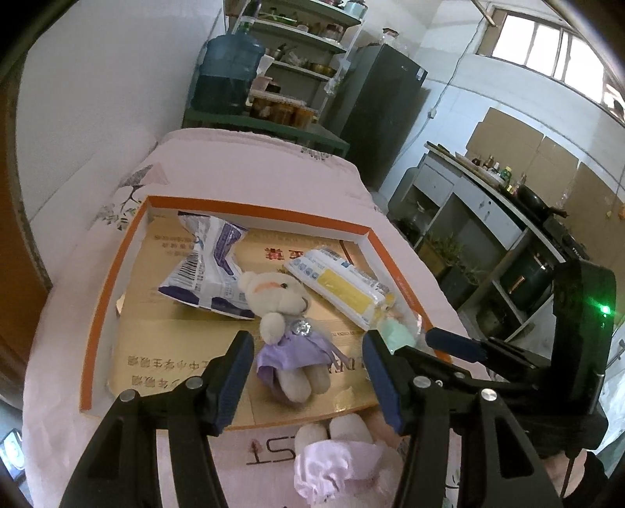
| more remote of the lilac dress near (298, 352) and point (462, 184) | point (462, 184) |
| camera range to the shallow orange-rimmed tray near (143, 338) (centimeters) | 14.2 |
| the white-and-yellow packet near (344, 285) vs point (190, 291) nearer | point (190, 291) |
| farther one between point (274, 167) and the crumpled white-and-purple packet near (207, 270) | point (274, 167) |
